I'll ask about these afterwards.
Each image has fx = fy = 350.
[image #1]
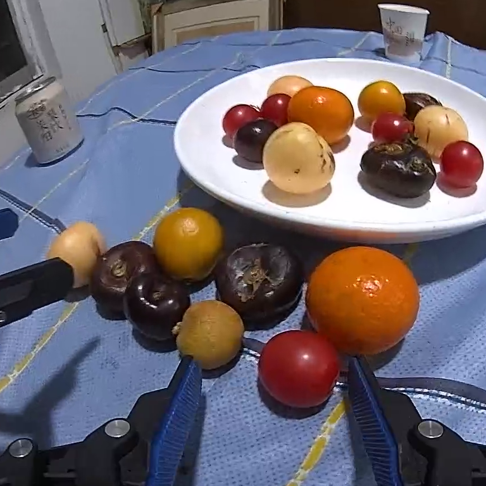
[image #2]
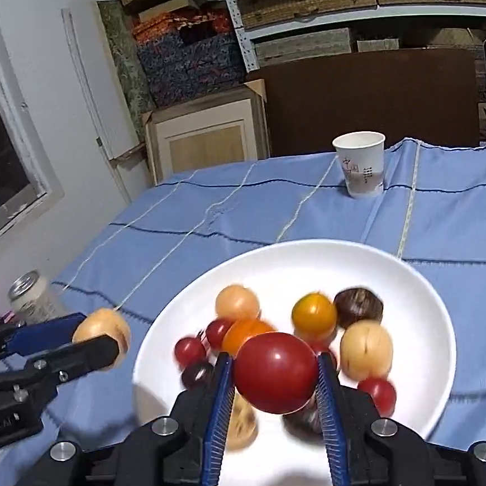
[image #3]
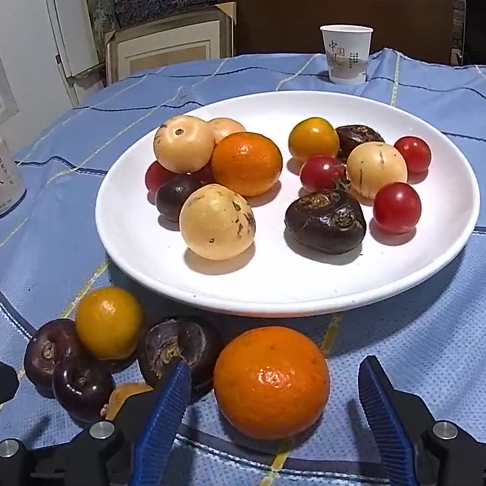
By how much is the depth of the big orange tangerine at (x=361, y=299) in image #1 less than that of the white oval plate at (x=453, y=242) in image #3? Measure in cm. 3.6cm
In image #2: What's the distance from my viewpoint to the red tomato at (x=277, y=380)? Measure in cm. 10.8cm
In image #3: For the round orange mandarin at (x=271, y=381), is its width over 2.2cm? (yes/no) yes
